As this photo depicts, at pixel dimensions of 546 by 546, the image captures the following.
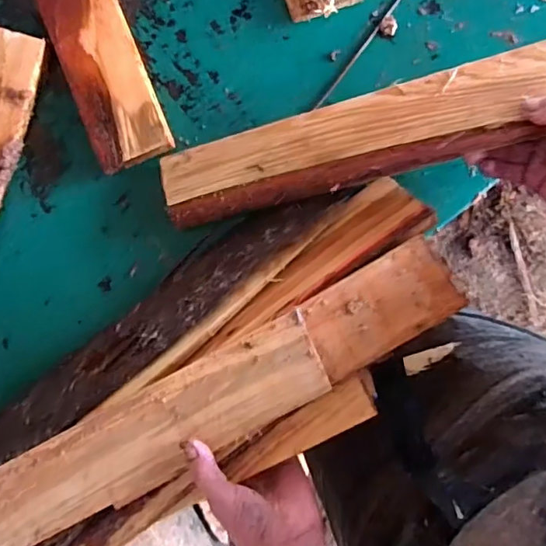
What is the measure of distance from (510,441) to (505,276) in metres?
0.95

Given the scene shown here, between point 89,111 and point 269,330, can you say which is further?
point 89,111

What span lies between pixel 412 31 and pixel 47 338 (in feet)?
1.53

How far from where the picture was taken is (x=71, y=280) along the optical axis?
0.53 metres

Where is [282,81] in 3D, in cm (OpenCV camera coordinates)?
(1.0, -19.3, 51.1)

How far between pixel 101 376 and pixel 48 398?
60 millimetres

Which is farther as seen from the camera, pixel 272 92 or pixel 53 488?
pixel 272 92

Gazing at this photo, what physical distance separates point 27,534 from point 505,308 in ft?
3.84

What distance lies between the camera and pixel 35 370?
0.52 m

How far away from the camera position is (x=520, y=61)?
40.6 centimetres

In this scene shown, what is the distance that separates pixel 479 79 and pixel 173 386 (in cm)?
35.7

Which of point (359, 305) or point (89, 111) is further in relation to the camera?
point (89, 111)

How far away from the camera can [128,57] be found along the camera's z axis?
19.95 inches

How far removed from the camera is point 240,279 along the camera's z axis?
0.47 m

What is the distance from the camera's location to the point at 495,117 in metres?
0.41

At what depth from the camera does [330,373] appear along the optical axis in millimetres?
451

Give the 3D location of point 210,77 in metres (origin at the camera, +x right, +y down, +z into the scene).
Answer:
(-0.062, -0.199, 0.514)

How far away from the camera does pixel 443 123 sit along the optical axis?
16.66 inches

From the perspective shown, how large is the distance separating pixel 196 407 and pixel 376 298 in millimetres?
177

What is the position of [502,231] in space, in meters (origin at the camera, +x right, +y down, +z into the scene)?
(0.581, -0.112, 1.308)

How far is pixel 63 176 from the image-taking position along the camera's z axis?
0.54 m
